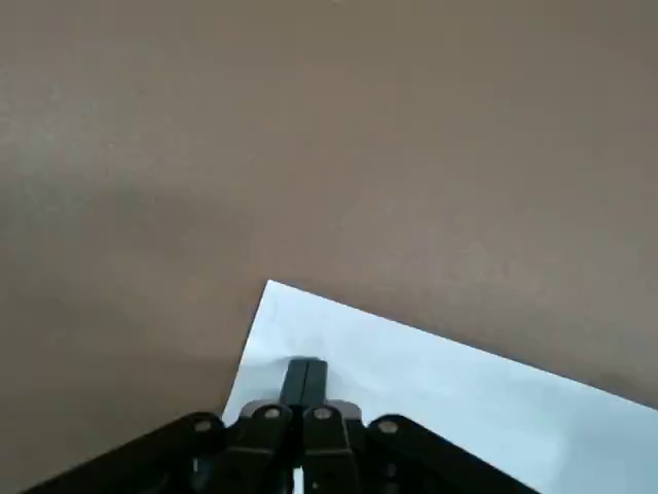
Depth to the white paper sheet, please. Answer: 16.9 centimetres.
